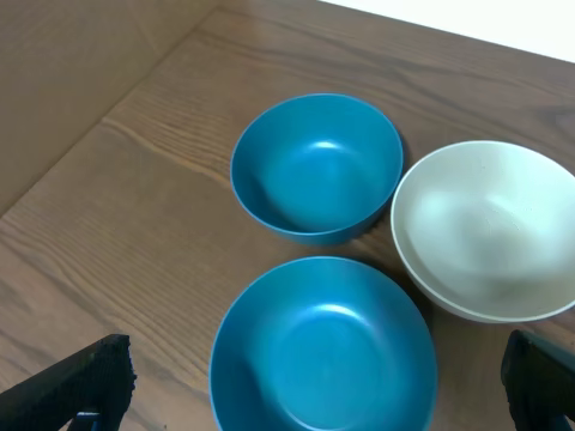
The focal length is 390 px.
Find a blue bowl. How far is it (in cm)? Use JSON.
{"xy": [324, 365], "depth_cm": 34.2}
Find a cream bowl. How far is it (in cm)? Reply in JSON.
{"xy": [500, 234], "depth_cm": 38.2}
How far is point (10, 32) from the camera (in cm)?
41.3
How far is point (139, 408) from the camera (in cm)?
34.8
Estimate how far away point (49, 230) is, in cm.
45.8
